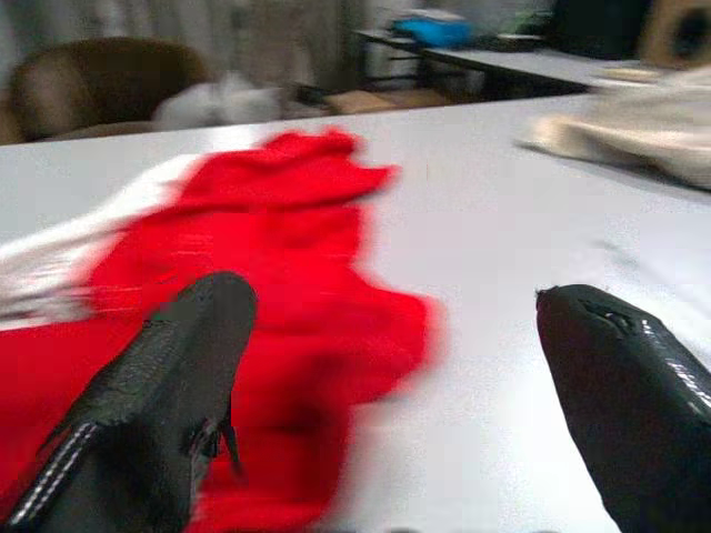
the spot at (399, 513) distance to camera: 17 centimetres
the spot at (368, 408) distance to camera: 22 centimetres
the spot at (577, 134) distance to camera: 55 centimetres
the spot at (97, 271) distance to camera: 28 centimetres
